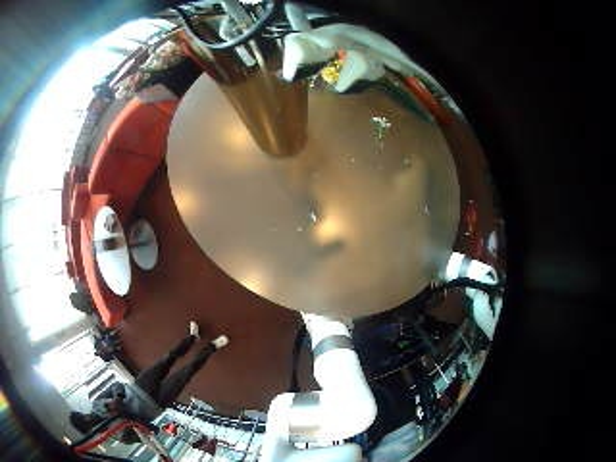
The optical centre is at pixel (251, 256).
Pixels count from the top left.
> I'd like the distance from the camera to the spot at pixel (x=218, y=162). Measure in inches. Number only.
11.4
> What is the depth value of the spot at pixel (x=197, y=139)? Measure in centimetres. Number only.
28.8
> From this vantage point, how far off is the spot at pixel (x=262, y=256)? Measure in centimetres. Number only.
31.1
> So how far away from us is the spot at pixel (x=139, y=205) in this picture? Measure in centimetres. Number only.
144.4
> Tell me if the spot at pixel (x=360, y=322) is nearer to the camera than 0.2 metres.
no
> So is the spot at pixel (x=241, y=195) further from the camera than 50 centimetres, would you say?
no
